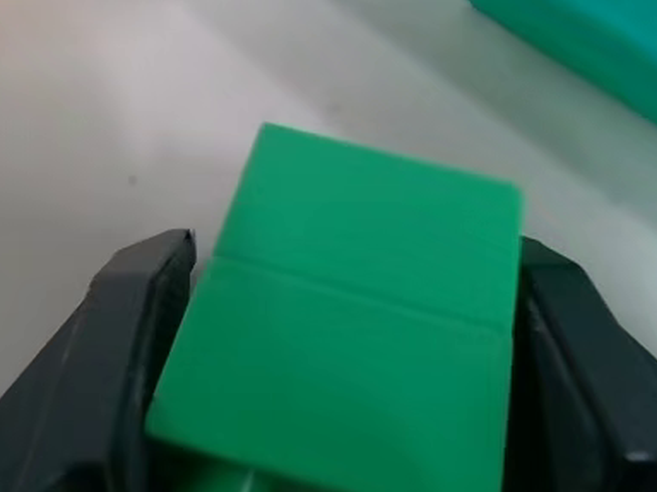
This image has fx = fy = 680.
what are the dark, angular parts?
The gripper's fingers
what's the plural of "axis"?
The plural of "axis" is "axes".
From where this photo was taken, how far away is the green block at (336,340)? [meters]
0.070
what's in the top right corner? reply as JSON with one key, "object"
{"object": "teal straight-edged object"}
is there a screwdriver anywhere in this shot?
No, there's no screwdriver in view.
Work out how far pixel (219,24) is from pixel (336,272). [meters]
0.075
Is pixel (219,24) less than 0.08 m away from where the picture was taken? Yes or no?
no
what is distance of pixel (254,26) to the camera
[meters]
0.130
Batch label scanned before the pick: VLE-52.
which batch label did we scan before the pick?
The batch label scanned was VLE-52.
